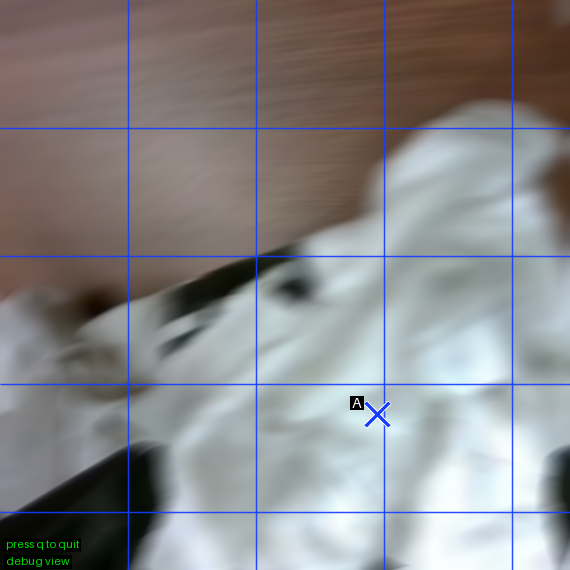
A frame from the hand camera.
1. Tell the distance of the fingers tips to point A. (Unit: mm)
96 mm.
